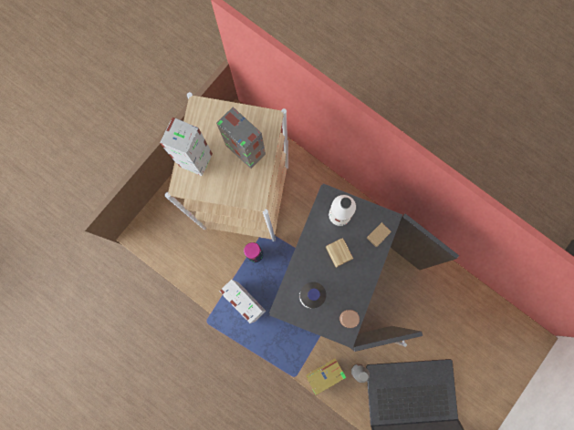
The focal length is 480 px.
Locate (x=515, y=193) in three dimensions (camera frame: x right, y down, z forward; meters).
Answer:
(1.262, -0.119, 2.606)

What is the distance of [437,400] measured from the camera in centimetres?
173.6

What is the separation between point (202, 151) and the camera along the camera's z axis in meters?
1.270

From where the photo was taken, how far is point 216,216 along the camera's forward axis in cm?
170.1

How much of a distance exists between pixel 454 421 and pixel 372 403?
0.308 meters

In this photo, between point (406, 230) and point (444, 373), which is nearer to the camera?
point (406, 230)

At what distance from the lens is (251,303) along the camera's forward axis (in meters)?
1.625

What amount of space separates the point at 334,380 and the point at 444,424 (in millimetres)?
440

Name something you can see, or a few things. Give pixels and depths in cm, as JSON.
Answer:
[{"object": "jar", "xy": [253, 252], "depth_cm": 171.3}, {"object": "box", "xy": [242, 137], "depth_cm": 119.6}, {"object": "block", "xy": [339, 252], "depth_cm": 138.4}]

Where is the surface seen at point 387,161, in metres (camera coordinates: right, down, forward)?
(0.321, -0.170, 1.534)

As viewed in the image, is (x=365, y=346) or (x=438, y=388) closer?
(x=365, y=346)

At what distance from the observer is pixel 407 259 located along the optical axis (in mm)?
1822

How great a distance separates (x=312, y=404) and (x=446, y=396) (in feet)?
2.856

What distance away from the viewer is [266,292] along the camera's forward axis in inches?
72.24

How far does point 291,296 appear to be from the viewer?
1.395 metres

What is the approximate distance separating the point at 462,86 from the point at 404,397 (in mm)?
1817

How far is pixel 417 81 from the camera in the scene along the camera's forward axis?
2.740m
